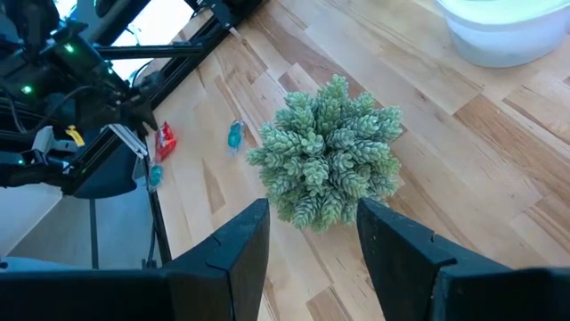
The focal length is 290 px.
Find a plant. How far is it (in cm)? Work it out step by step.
Position in the image: (329, 152)
Endpoints: (266, 187), (401, 113)
Size in pixels = √((401 - 266)² + (187 - 113)²) = 154 px
Real size ≈ 14.3 cm
Depth = focal length · real size / size in pixels = 290 · 14.3 / 154 = 26.9 cm
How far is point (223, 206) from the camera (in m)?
0.458
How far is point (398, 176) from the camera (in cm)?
33.5
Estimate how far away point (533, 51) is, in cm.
29.0
